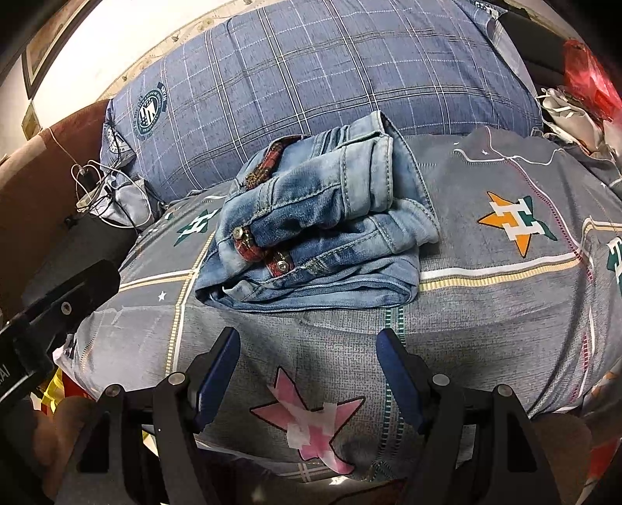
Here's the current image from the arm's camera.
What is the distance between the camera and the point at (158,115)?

Around 447 mm.

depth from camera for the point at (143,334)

Around 244 mm.

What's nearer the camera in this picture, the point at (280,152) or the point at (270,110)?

The point at (280,152).

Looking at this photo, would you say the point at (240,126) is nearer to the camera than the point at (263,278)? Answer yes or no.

No.

